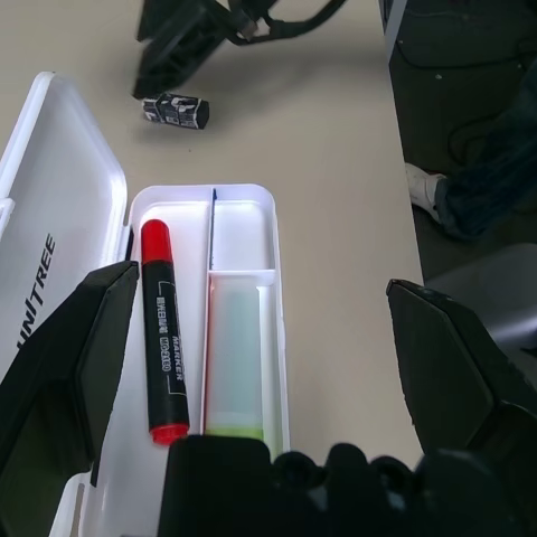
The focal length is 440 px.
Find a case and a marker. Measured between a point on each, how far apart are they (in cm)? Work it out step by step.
Case: pixel (57, 190), depth ≈ 20.3 cm
Marker: pixel (169, 424), depth ≈ 19.5 cm
Offset across the image ≈ 11.7 cm
Depth offset = 20.3 − 19.5 = 0.8 cm
Total distance = √(offset across the image² + depth offset²) = √(11.7² + 0.8²) = 11.7 cm
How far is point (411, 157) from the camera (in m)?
1.31
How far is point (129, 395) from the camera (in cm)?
21.0
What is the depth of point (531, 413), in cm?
7.1
